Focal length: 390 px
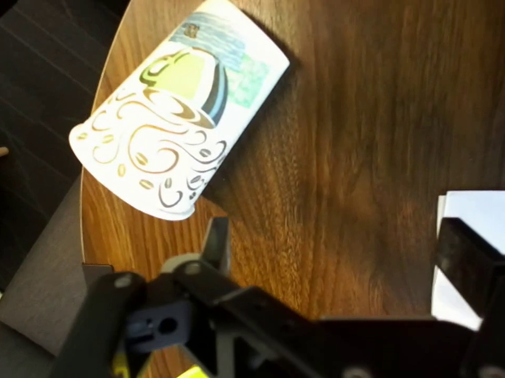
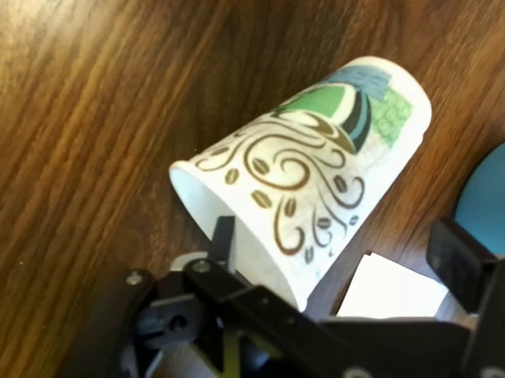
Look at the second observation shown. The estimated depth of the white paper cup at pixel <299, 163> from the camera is one hundred fifty-four millimetres.
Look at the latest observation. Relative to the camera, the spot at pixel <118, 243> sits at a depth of two hundred millimetres.
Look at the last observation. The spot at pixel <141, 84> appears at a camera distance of one hundred eighty-two millimetres.
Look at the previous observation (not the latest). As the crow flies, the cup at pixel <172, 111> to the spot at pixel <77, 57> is one thousand three hundred nineteen millimetres.
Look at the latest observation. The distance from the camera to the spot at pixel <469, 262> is one hundred twenty-eight millimetres.
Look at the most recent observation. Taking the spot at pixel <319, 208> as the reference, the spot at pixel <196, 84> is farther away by forty-one millimetres.
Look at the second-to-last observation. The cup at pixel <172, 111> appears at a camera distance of two hundred fifteen millimetres.
